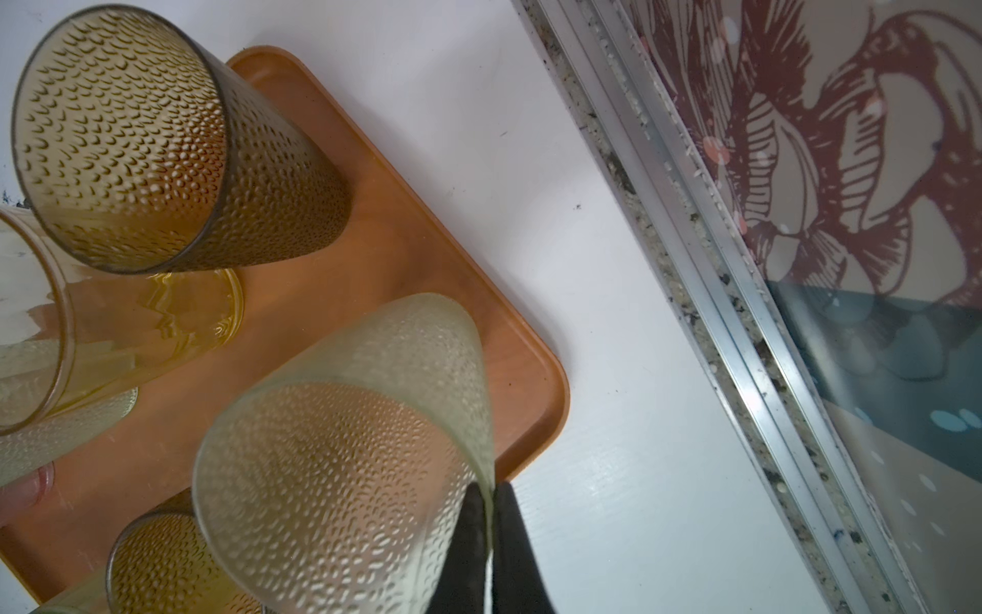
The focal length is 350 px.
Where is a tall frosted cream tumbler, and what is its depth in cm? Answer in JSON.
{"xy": [318, 519], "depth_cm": 11.0}
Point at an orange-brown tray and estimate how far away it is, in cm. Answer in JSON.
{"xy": [397, 254], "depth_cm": 20.1}
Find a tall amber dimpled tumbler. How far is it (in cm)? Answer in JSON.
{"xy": [169, 173], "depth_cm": 14.7}
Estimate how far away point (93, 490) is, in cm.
24.0
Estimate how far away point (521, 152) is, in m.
0.19
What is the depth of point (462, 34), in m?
0.19
